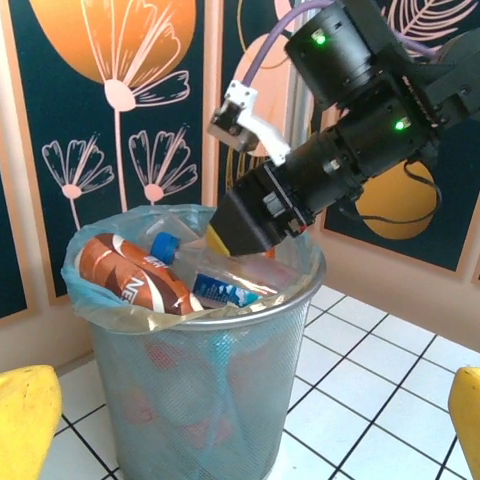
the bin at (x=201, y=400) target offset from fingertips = Left 45 millimetres; down 209 millimetres; forward 182 millimetres.
